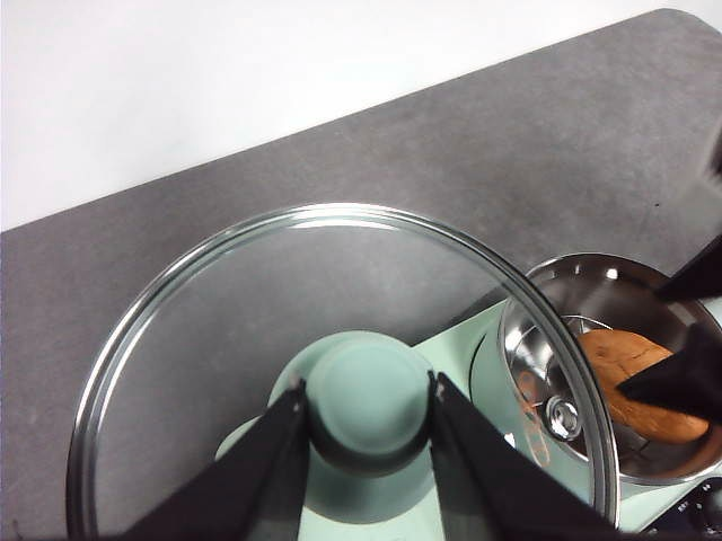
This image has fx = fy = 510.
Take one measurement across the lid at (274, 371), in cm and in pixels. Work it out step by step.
Real span ≈ 15.3 cm
Edges: (93, 371), (589, 371)
Apparent span = 589 - 93 = 496 px
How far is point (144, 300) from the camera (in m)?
0.16
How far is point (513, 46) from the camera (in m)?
0.71
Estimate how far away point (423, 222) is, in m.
0.19
